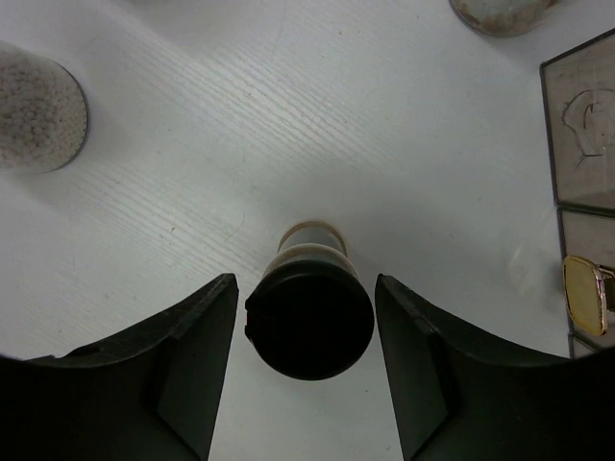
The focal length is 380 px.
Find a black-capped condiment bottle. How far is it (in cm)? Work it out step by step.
Position in the image: (308, 325)
Edges: (262, 275), (371, 336)
Size in the image = sqrt((371 - 262)^2 + (336 - 275)^2) = 125 px
Real size ≈ 3.9 cm
Distance from the camera = focal length * real size / size in the image = 380 * 3.9 / 125 = 11.9 cm
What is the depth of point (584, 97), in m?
0.176
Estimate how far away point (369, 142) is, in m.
0.210
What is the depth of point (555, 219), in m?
0.216
